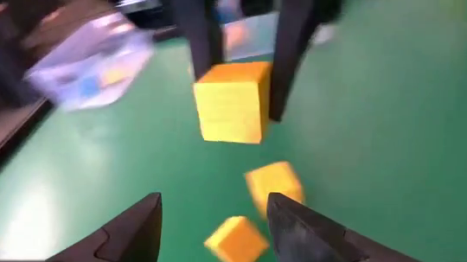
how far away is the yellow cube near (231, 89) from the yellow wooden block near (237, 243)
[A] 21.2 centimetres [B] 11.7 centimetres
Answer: [B]
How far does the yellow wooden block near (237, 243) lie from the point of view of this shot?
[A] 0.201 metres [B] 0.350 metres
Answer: [A]
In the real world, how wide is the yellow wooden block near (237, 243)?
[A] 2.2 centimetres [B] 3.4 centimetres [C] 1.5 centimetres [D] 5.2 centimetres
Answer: [B]
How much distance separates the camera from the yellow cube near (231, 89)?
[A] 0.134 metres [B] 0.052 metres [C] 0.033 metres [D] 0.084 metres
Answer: [A]
